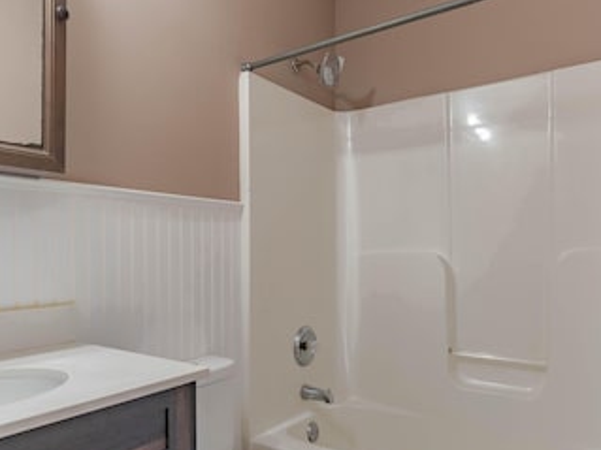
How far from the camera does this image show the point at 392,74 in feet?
8.13

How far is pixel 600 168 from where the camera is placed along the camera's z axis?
2013 mm

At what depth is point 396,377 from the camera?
92.0 inches

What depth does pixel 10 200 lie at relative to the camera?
1.17 meters

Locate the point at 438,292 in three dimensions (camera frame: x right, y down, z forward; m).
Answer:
(0.60, 0.31, 2.27)

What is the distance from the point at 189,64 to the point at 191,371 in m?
1.17

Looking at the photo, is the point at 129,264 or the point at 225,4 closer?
the point at 129,264

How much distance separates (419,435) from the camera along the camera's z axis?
222 centimetres

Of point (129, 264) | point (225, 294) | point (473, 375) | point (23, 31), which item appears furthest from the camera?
point (473, 375)

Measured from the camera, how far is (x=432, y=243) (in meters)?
2.31

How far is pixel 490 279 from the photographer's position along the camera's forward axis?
2.17 metres

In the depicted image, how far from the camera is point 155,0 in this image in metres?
1.63

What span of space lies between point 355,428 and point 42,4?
2.09 metres

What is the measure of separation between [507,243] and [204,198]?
1.28 meters

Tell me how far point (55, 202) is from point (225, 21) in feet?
3.45

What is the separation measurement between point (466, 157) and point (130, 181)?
1466 mm

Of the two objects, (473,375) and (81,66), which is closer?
(81,66)

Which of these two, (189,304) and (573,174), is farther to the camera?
(573,174)

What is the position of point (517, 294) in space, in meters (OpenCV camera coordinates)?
(0.88, 0.29, 2.12)

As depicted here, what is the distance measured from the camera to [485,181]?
220 centimetres

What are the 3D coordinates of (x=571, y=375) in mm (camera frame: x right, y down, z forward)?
(1040, 592, 1995)

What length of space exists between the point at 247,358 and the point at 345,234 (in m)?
0.91

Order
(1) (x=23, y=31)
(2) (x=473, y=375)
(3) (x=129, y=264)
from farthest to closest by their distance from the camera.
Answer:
(2) (x=473, y=375)
(3) (x=129, y=264)
(1) (x=23, y=31)
